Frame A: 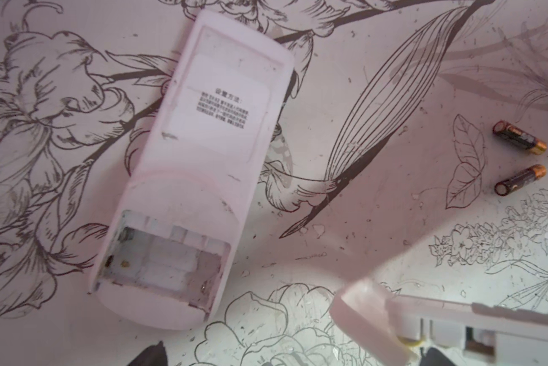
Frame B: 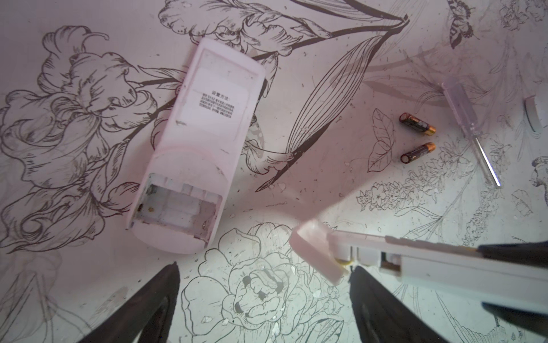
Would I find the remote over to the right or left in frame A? Left.
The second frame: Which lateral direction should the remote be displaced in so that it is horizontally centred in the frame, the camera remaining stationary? Right.
